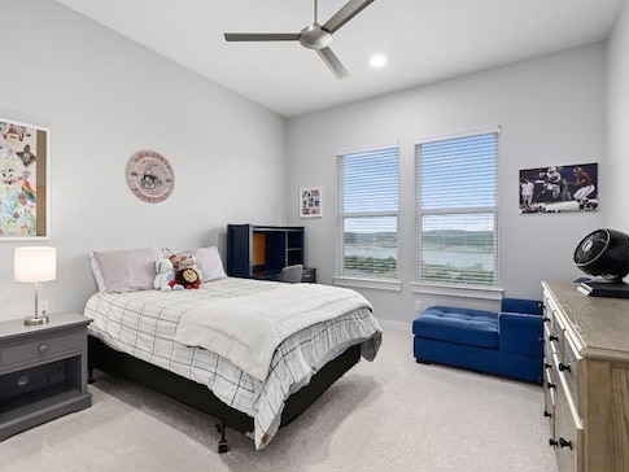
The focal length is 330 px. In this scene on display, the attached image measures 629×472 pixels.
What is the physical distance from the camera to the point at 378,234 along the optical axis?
4694 mm

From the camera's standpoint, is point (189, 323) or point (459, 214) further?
point (459, 214)

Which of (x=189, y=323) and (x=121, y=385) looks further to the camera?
(x=121, y=385)

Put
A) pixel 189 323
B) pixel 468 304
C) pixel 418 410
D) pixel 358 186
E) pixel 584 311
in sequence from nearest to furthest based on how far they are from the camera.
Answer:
pixel 584 311 → pixel 189 323 → pixel 418 410 → pixel 468 304 → pixel 358 186

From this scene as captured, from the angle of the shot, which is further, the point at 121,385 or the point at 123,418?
the point at 121,385

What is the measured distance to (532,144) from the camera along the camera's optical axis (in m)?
3.78

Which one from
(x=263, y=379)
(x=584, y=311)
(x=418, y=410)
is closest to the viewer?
(x=584, y=311)

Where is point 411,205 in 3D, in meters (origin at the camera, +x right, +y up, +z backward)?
(1.23, 0.38, -4.42)

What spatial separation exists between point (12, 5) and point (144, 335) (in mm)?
2676

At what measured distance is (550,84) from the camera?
145 inches

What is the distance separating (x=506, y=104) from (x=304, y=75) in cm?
229

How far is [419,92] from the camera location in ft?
14.3

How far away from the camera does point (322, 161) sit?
16.7ft

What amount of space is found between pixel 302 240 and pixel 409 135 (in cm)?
208

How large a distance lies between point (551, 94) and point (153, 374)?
4.55 meters

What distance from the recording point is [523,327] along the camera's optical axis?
2894 millimetres

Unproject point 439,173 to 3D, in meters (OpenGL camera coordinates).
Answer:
(1.52, 0.77, -4.29)

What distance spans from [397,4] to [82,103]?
2818 mm

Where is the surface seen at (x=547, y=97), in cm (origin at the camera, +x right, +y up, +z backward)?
(240, 143, -370)

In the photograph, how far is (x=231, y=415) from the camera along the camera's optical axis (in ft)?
6.20

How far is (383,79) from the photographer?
4152 mm

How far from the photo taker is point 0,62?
234cm

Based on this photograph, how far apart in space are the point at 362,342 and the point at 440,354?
0.88 metres
